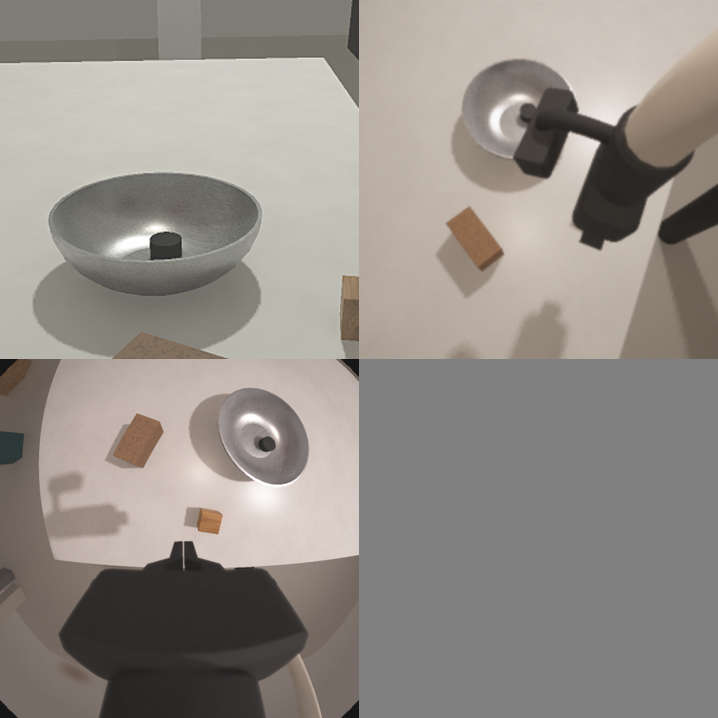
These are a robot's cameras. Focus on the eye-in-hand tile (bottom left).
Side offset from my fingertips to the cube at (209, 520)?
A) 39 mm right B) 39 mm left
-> A
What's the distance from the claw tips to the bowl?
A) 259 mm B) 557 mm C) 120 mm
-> A
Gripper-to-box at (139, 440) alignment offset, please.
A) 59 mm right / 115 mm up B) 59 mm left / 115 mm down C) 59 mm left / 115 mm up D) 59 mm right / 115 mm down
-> C
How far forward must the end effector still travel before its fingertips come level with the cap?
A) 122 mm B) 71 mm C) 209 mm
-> A
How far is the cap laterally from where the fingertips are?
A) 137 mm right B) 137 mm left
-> A
